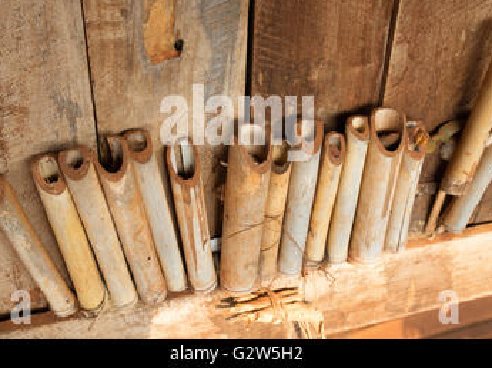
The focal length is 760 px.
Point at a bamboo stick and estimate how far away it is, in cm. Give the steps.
Location: (244, 214)
Edges: (236, 293), (253, 124)
Apparent span = √((253 - 236)² + (293 - 124)²) = 170 px
Actual span ≈ 21.9 cm
Depth = focal length · actual span / apparent span = 760 · 21.9 / 170 = 97.9 cm
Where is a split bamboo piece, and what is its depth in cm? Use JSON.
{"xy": [482, 117], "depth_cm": 100.7}
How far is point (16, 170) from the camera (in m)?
0.914
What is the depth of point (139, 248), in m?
0.974
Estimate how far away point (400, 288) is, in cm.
118.7
